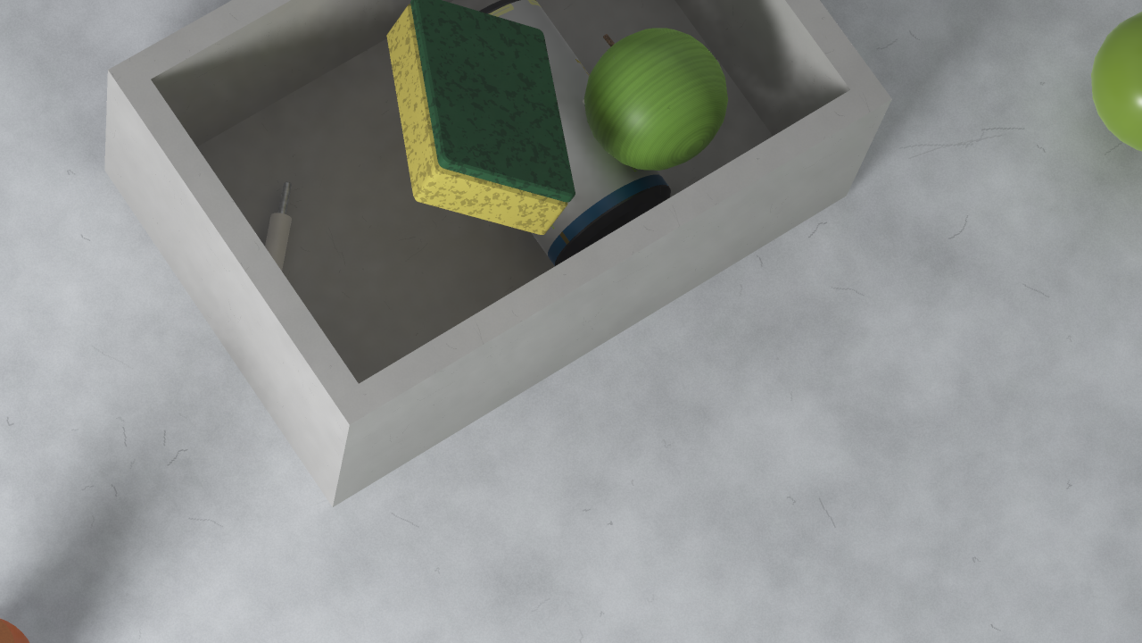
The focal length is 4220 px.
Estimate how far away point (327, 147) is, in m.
2.038
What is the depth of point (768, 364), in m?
2.029
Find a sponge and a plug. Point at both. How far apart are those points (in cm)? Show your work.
Sponge: at (480, 115), depth ≈ 190.9 cm
Plug: at (279, 229), depth ≈ 201.0 cm
Gap across the image ≈ 10.9 cm
Depth gap = 201.0 - 190.9 = 10.1 cm
Straight-line distance = √(gap across the image² + depth gap²) = √(10.9² + 10.1²) = 14.9 cm
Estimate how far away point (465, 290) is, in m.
2.021
